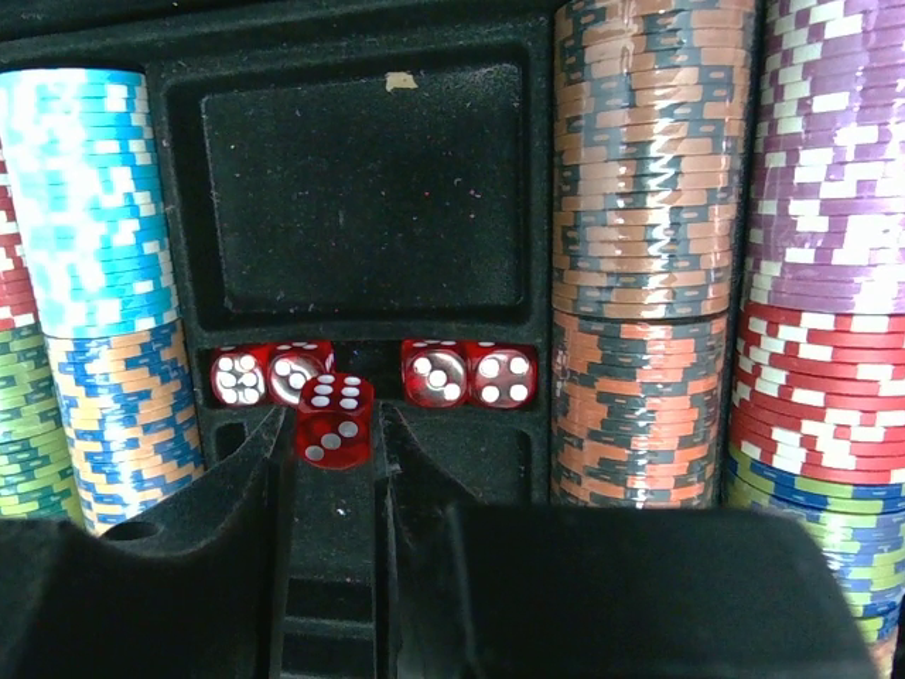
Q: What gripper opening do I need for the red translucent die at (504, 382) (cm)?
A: Approx. 1.7 cm.
